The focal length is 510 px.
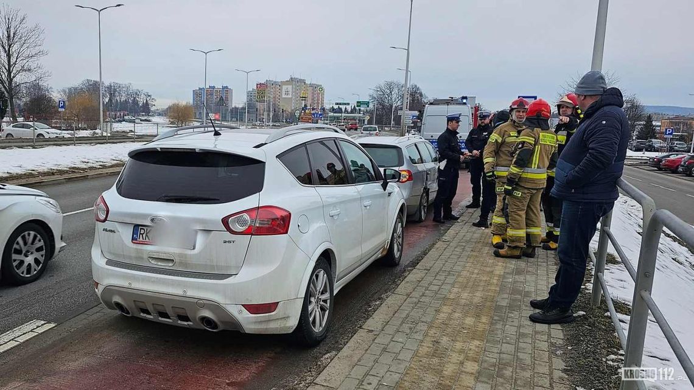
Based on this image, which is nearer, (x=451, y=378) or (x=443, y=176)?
(x=451, y=378)

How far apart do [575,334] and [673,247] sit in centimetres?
845

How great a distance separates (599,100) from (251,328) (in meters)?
3.30

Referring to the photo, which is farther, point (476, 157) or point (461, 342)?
point (476, 157)

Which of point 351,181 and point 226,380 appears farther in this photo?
point 351,181

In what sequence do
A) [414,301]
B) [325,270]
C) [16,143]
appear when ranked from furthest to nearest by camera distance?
[16,143] > [414,301] > [325,270]

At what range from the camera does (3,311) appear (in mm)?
4812

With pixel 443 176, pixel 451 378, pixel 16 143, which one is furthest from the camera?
pixel 16 143

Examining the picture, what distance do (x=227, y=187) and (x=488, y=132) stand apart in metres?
7.33

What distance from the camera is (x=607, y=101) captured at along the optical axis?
13.5ft

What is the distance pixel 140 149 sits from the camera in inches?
164

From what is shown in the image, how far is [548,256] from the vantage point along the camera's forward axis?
7043 millimetres

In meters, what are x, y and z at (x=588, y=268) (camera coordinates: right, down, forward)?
(2.99, 0.91, 6.30)

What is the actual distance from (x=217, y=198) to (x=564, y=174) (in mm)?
2894

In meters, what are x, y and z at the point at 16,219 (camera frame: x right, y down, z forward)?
(-3.52, 0.26, 5.43)

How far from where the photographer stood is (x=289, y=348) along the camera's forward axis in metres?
4.18

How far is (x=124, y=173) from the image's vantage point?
418 cm

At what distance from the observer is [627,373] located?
2855mm

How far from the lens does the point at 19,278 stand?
5.50 metres

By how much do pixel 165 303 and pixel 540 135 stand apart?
5081 millimetres

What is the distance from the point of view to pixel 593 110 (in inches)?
167

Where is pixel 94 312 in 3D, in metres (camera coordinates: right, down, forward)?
(-2.42, 1.12, 4.87)

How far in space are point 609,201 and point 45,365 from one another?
459 cm
